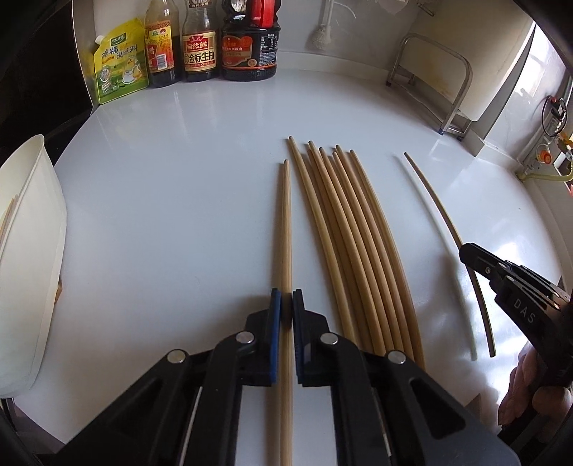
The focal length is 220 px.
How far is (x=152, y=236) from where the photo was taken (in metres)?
0.143

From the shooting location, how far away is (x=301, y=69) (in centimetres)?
36.1

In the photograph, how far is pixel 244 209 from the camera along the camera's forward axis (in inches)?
6.41

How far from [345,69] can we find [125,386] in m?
0.601

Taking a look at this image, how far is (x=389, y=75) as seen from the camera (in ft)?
1.230

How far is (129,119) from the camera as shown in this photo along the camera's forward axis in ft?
0.746

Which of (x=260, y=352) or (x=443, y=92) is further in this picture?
(x=443, y=92)

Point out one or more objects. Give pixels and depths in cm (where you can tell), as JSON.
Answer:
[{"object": "white countertop", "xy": [186, 186], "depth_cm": 16.9}, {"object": "squat dark soy sauce jug", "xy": [250, 45]}]

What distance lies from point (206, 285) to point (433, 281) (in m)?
0.173

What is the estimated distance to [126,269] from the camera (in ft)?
0.418

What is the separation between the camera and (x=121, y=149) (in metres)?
0.191

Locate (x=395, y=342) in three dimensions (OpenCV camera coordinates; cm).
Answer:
(7.2, 6.6, 12.0)

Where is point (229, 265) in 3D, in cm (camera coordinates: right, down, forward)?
(-3.7, 1.6, 14.0)

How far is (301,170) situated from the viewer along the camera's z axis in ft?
0.612

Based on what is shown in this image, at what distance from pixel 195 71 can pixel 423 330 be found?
0.469 meters

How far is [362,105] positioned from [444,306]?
31.2cm

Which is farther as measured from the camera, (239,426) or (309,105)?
(309,105)
